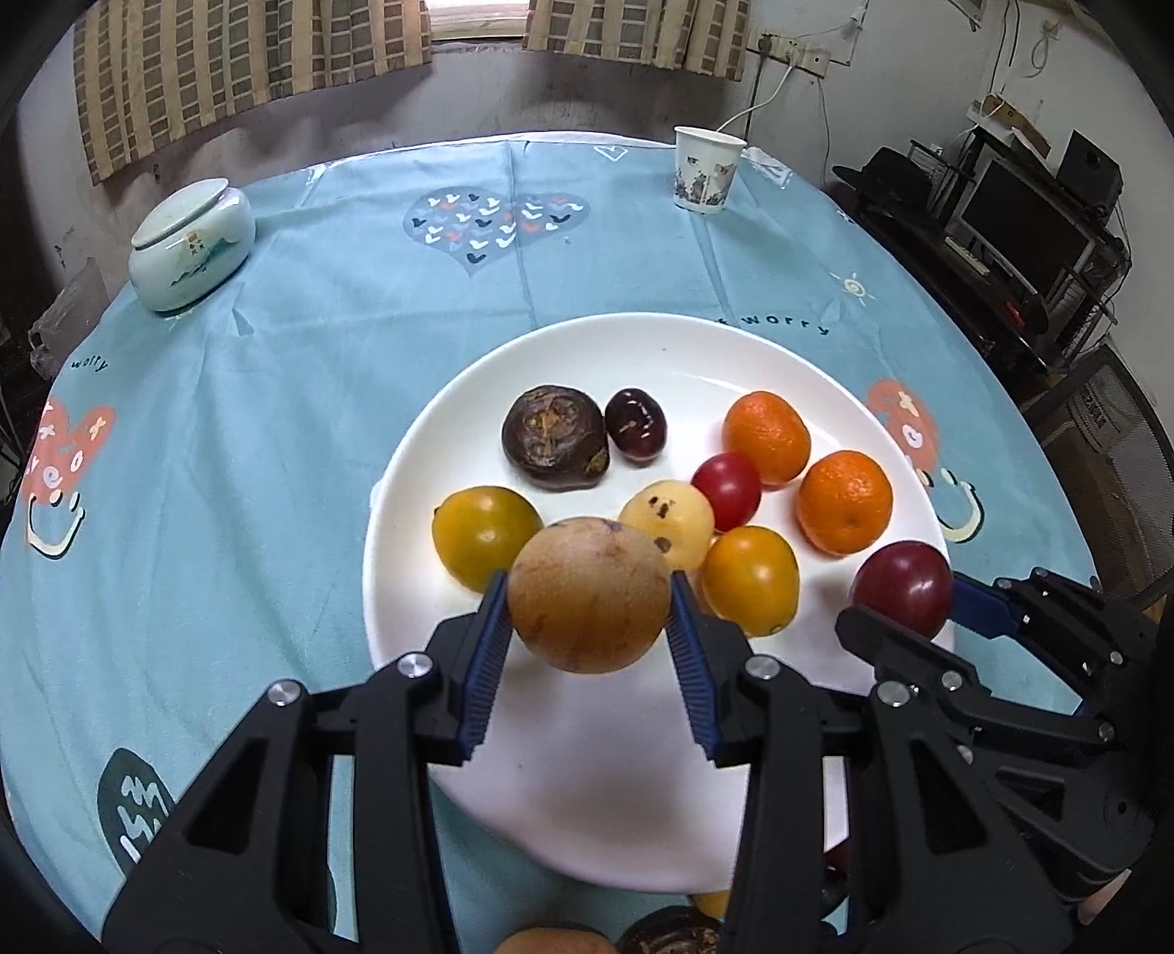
<question>For my lab report, what is the width of the round tan fruit?</question>
<answer>3.9 cm</answer>
<question>The paper cup and the small red tomato: which one is nearer to the camera?</question>
<answer>The small red tomato</answer>
<question>Estimate depth: the white plate.</question>
<answer>12.2 cm</answer>
